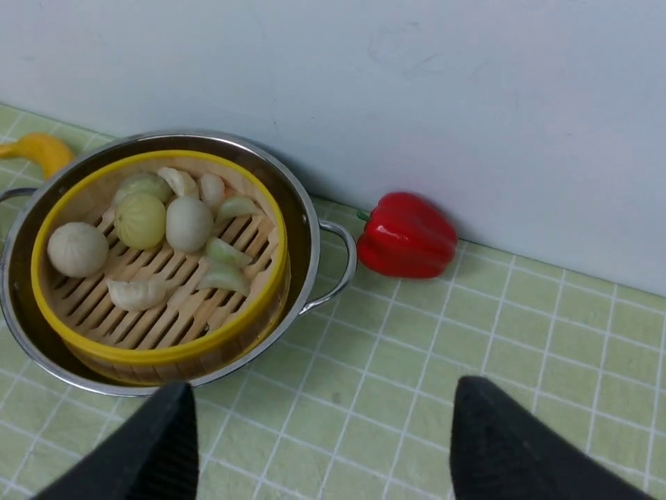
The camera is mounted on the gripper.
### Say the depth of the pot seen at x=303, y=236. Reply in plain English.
Relative to the camera, the pot seen at x=303, y=236 sits at a depth of 57.2 cm.

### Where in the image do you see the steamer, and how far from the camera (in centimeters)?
x=157, y=263, 53.1 cm

